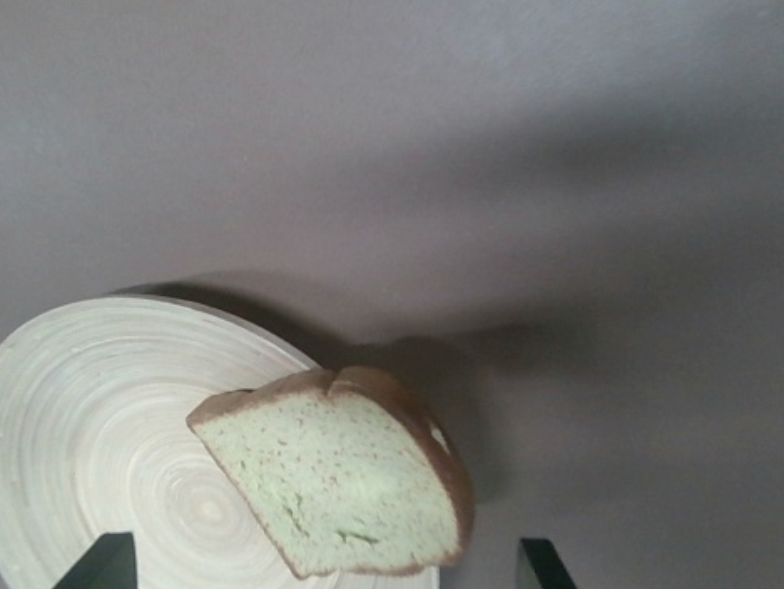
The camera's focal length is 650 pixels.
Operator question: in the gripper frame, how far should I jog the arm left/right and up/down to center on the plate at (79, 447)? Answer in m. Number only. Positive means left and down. (0.174, 0.051)
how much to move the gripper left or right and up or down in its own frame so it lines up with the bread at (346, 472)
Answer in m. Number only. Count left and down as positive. (0.001, 0.030)
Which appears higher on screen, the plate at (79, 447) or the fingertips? The plate at (79, 447)
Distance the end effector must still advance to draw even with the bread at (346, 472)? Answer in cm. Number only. 14.1
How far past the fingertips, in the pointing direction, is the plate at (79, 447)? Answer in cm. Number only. 24.1
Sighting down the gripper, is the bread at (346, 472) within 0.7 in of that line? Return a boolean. False
